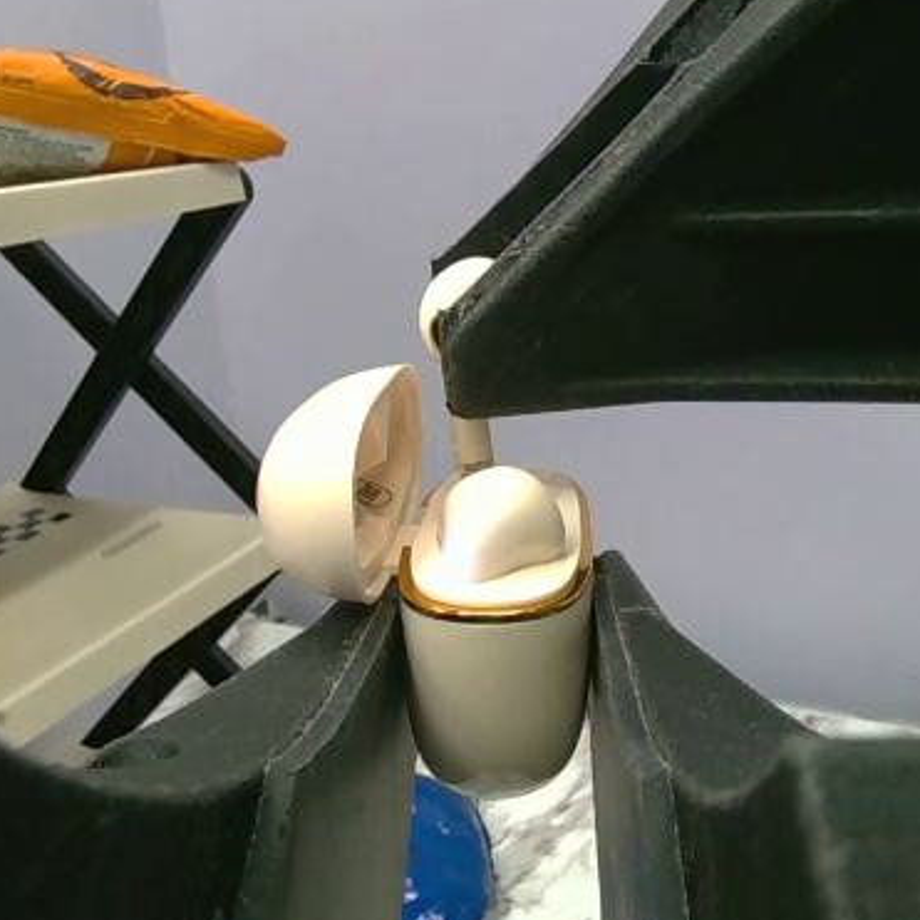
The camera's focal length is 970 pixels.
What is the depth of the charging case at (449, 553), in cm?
11.4
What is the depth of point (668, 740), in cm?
7.9
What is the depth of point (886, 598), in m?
0.744
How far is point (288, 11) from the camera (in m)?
0.767
